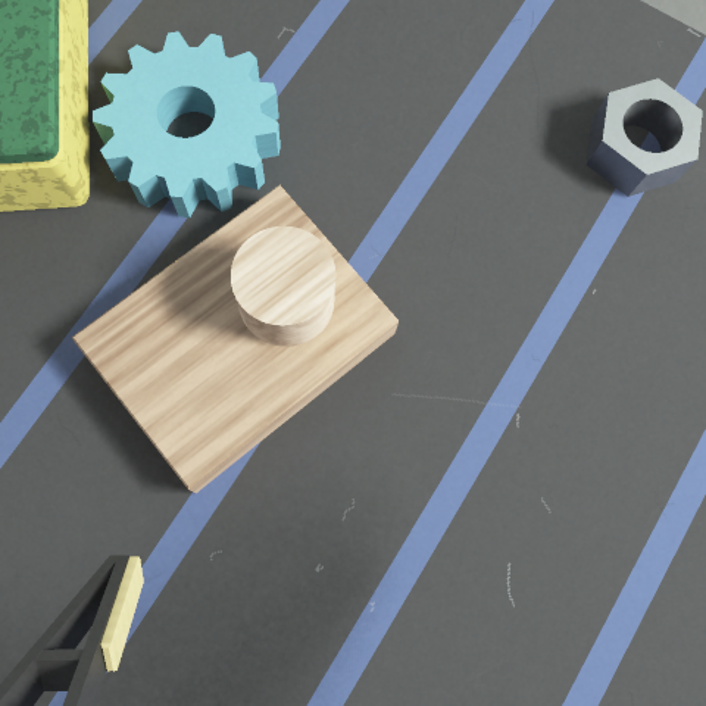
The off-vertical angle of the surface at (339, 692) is 90 deg.
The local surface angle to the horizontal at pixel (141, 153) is 0 deg.
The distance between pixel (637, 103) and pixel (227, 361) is 5 inches.
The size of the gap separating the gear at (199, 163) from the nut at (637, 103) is 3 inches.
